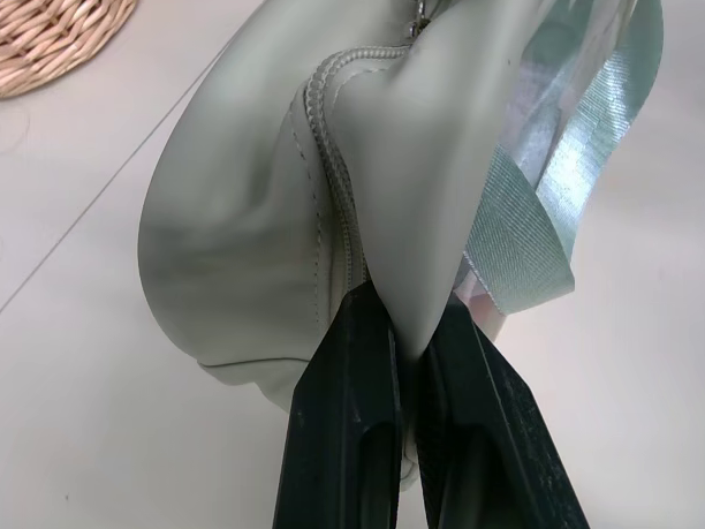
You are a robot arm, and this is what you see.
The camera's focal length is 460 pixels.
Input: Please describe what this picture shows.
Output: A black two-fingered gripper is pinching a soft, pale grey-green zippered pouch above a whitish surface, with a shiny light green ribbon-like strip to the right and part of a woven wicker object in the upper left corner.
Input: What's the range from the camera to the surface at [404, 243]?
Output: Somewhere near 67 mm.
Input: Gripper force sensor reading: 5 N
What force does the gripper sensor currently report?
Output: 5 N
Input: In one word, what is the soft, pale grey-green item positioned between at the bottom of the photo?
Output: Jaws
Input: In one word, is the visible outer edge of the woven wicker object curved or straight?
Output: Curved
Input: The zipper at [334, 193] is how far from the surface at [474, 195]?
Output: Roughly 27 mm.
